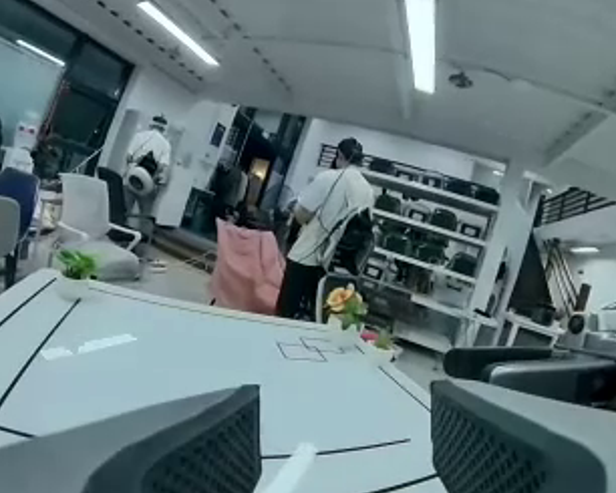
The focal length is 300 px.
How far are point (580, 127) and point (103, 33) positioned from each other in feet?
19.846

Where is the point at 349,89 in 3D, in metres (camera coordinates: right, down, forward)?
(0.521, -2.130, 3.796)

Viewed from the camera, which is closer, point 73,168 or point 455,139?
point 455,139

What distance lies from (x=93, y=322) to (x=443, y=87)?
11.672ft

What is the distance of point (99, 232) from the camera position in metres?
2.192

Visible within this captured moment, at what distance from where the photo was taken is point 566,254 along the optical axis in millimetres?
4298

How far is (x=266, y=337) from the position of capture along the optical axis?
2.231ft

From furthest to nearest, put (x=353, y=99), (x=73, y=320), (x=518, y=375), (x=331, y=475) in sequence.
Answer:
(x=353, y=99) > (x=73, y=320) > (x=331, y=475) > (x=518, y=375)

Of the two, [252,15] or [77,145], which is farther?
[77,145]

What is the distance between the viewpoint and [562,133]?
103.28 inches

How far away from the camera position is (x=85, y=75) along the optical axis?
3.660 meters

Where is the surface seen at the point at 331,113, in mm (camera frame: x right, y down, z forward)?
(315, -1980, 4284)

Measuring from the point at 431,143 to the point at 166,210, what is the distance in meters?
4.365

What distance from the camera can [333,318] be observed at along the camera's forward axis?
746mm

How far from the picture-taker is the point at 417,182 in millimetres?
3553

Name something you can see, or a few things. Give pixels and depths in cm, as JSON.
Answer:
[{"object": "table", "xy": [85, 373], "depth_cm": 35.3}]

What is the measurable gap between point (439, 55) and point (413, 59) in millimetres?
556

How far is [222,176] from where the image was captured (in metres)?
5.303
